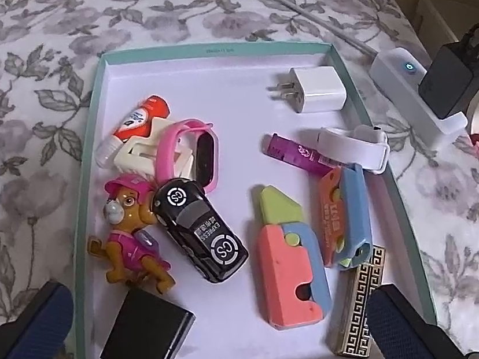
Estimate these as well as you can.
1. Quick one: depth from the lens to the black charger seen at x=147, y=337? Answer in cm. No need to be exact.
19 cm.
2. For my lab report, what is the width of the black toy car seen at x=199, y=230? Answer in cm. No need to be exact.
3 cm.
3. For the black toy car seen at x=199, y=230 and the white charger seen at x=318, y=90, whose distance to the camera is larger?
The white charger.
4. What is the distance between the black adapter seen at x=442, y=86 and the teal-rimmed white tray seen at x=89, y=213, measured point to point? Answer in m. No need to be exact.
0.31 m.
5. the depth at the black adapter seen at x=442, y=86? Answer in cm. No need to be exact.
27 cm.
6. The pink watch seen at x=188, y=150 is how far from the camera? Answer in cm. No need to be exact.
26 cm.
